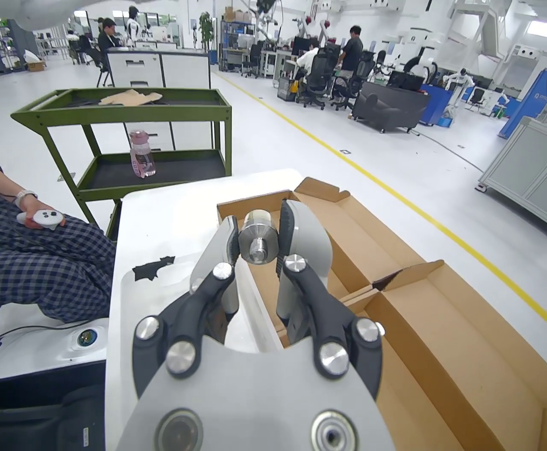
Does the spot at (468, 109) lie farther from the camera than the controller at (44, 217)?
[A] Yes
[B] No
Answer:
[A]
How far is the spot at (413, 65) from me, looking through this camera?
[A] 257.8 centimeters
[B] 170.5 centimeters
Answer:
[A]
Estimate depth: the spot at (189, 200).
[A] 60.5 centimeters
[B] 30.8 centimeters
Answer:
[A]
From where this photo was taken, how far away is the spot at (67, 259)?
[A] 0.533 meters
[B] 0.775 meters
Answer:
[A]
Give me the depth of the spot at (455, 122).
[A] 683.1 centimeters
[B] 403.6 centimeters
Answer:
[B]
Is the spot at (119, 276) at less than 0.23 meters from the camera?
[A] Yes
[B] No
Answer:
[B]
